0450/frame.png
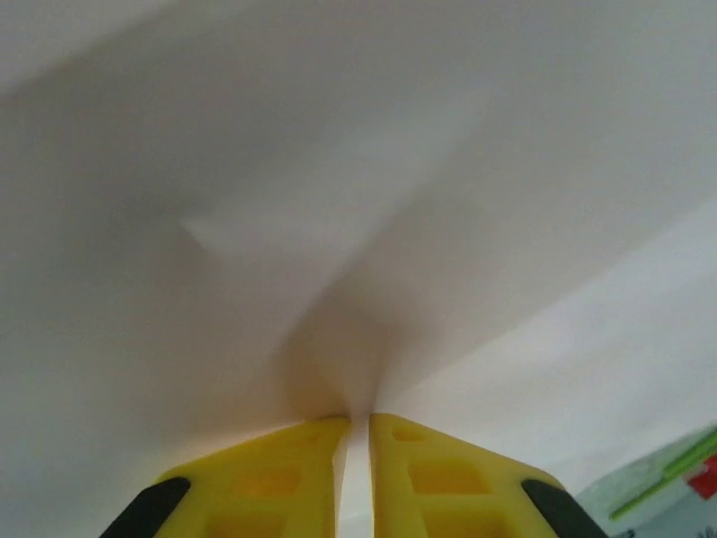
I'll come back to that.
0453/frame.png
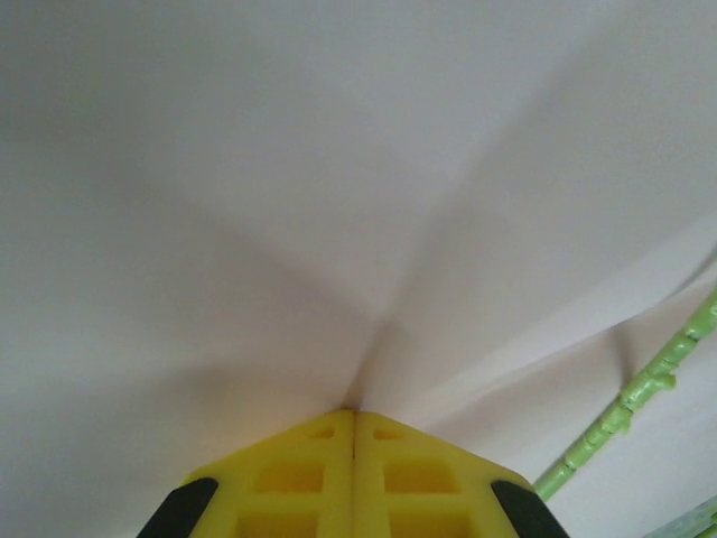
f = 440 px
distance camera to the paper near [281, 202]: 57 millimetres
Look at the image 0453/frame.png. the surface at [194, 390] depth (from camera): 70 millimetres
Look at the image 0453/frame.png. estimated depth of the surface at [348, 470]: 68 millimetres
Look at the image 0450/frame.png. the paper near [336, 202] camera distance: 57 millimetres
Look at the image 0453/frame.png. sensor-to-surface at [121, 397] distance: 65 millimetres
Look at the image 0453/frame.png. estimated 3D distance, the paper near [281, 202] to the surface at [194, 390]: 35 millimetres
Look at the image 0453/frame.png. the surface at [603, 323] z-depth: 105 millimetres
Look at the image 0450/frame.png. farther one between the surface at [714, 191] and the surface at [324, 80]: the surface at [714, 191]
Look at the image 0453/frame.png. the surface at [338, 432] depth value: 81 millimetres
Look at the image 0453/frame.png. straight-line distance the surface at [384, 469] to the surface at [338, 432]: 14 millimetres
